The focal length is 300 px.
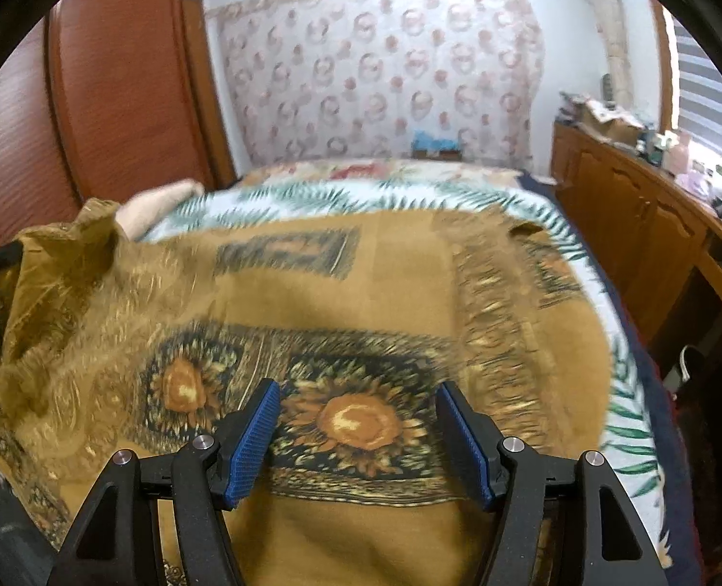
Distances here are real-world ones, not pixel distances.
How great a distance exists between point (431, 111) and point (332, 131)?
0.718 metres

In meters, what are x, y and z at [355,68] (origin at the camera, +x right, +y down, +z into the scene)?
(-0.031, -1.539, 1.617)

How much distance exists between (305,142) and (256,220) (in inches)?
79.30

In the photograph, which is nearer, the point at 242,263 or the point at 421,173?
the point at 242,263

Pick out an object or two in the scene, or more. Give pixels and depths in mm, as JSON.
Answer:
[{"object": "garment", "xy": [390, 286], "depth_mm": 176}]

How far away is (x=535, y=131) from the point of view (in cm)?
161.1

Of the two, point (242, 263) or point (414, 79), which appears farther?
point (414, 79)

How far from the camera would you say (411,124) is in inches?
71.64

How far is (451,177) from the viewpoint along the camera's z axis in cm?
116.8

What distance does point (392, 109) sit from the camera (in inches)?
69.86

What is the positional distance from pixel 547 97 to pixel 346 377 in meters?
2.307

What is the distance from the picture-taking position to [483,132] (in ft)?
5.626

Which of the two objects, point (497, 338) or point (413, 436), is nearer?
point (413, 436)

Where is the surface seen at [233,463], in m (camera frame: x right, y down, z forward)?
(-0.034, 0.045, 0.064)

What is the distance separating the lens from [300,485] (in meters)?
0.098

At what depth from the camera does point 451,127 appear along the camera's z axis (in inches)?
69.28

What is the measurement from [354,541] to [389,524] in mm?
15

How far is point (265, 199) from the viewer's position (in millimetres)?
381
